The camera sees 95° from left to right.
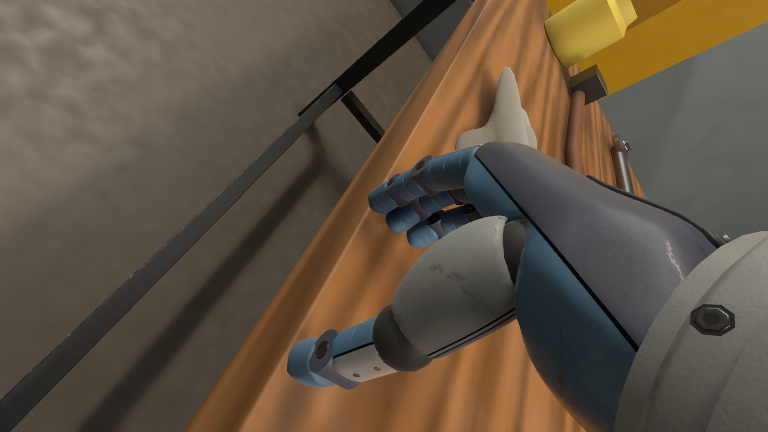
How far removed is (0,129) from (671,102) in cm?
448.5

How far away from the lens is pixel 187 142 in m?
0.93

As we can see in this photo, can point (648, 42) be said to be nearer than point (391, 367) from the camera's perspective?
No

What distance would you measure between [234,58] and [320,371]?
123.2 centimetres

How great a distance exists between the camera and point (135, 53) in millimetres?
901

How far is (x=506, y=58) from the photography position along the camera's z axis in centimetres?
46.9

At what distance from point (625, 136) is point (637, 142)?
140 millimetres

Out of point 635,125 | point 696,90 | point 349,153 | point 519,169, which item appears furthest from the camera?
point 635,125

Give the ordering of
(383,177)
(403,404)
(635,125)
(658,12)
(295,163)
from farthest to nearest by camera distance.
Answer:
1. (635,125)
2. (658,12)
3. (295,163)
4. (383,177)
5. (403,404)

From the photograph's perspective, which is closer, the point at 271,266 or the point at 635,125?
the point at 271,266

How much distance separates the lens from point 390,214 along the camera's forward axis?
0.18 meters

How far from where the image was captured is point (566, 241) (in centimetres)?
6.6

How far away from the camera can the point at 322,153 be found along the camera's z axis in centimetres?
125.7

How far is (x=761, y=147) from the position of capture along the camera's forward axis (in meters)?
3.34

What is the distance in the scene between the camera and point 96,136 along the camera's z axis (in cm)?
78.7

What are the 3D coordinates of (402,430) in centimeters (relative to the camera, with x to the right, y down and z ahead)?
(0.9, 10.1, 16.6)

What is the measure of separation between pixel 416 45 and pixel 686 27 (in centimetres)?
129.1

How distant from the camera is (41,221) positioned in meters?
0.68

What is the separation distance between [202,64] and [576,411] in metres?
1.22

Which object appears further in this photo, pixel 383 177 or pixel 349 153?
pixel 349 153

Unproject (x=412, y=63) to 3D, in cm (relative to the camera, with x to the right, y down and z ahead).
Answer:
(15.7, -83.9, 193.1)

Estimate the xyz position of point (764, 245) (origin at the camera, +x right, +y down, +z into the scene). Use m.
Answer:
(0.048, 0.004, 0.044)

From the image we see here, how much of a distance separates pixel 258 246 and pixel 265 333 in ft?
2.85
